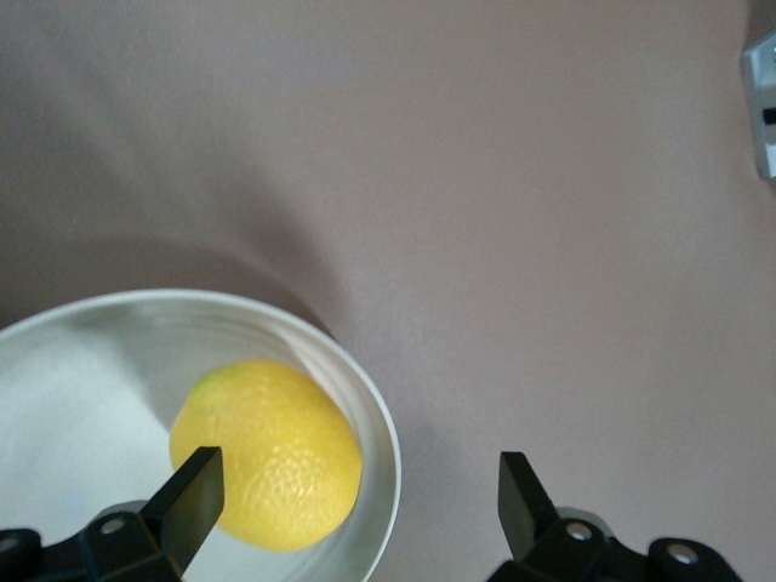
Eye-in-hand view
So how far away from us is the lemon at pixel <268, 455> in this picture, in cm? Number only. 15.4
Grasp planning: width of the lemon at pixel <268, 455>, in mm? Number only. 47
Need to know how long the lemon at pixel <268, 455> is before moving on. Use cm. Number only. 7.2
